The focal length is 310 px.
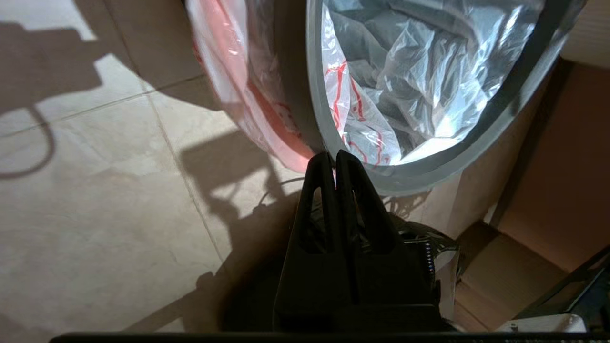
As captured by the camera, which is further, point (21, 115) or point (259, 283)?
point (259, 283)

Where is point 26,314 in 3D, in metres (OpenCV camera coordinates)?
(-0.382, 0.189, 0.425)

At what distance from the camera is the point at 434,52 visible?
255mm

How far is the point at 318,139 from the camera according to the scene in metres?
0.146

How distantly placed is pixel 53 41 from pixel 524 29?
42.6 cm

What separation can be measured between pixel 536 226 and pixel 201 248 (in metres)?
1.256

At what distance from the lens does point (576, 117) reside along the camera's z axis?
97.1 cm

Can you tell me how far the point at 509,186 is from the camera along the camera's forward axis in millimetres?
1231

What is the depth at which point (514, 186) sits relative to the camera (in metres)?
1.216

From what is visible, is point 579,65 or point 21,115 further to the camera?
point 579,65

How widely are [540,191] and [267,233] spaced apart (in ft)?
3.536

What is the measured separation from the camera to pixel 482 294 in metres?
1.153

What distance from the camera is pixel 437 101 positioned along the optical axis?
0.822ft

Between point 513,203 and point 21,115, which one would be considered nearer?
point 21,115

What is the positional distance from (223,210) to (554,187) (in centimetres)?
116.8

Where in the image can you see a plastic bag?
(224, 71)

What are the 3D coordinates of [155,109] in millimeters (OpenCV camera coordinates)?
(-187, -84, 387)

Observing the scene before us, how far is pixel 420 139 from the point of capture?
243mm
